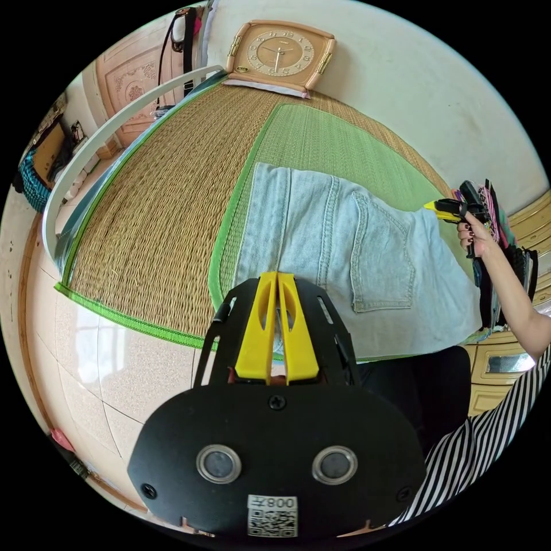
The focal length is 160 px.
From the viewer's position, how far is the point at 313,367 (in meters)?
0.064

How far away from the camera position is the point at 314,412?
0.043 metres

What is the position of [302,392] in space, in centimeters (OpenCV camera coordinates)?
(0.9, 4.0, 5.0)

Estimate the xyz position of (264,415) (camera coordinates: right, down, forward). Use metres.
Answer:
(-0.004, 0.045, 0.043)

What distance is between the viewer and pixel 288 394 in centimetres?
4.9

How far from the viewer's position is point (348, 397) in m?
0.046

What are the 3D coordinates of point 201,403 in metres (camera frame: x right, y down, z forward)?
(-0.028, 0.044, 0.044)

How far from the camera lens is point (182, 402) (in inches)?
1.69

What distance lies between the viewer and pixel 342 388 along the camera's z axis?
4.9 cm

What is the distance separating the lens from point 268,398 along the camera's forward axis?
4.8cm

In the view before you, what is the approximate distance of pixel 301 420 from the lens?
0.136ft

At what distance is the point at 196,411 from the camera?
0.041 metres

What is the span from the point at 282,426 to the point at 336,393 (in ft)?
0.074
